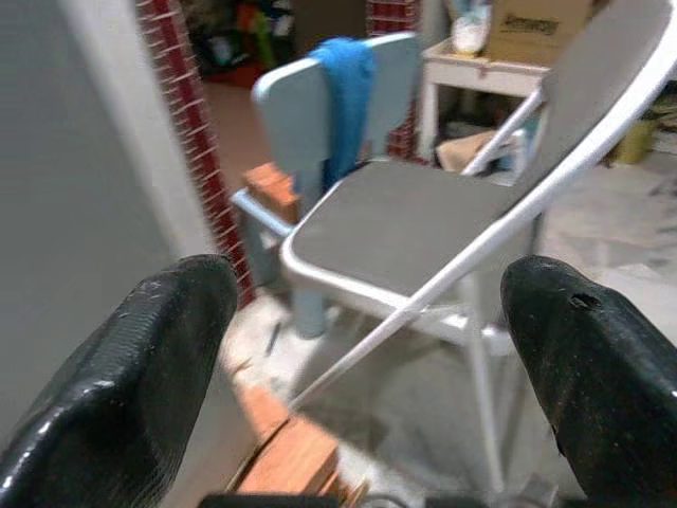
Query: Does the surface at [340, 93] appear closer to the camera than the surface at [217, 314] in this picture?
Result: no
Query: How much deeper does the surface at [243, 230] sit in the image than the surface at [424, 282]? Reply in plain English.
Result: The surface at [243, 230] is farther by 436 millimeters.
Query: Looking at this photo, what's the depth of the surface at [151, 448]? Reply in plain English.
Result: Looks like 65 millimeters.
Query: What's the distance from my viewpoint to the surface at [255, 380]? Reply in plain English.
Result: 1007 millimeters or so.
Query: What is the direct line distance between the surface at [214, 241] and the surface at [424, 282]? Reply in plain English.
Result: That's roughly 553 millimeters.
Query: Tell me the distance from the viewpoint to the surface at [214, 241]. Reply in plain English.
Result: Its depth is about 997 millimeters.
